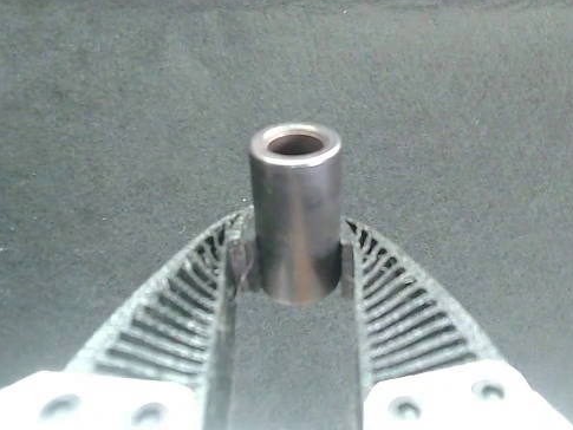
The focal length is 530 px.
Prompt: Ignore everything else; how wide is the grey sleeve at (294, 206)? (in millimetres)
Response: 19 mm

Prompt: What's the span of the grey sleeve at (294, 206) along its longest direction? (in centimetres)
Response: 4.2 cm

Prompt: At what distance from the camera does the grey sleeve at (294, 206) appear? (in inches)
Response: 4.4 in

